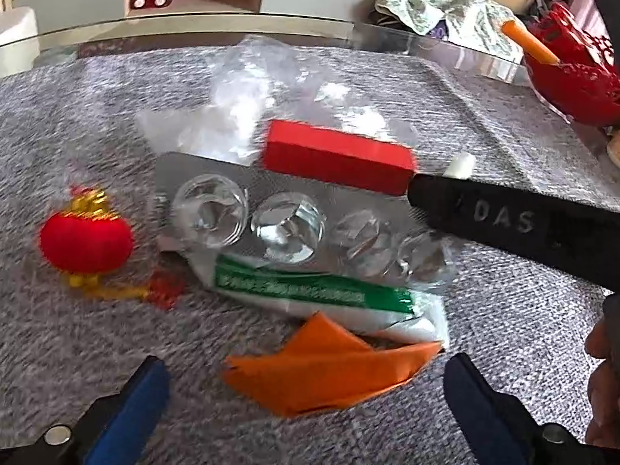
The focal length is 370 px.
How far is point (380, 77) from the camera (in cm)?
28.6
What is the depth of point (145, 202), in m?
0.155
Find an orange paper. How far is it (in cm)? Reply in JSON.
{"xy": [327, 375], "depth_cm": 10.9}
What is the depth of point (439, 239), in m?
0.116
